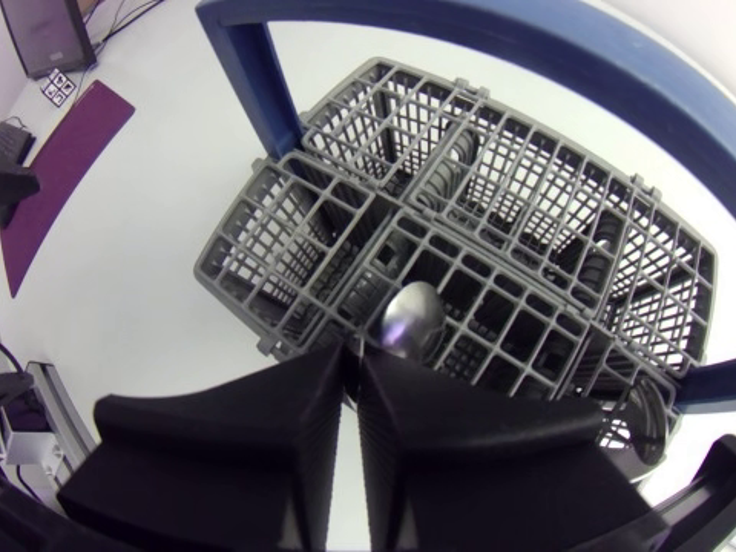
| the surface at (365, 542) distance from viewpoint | 0.202 meters. |
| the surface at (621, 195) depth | 0.129 meters. |
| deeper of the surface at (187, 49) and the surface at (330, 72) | The surface at (187, 49). |
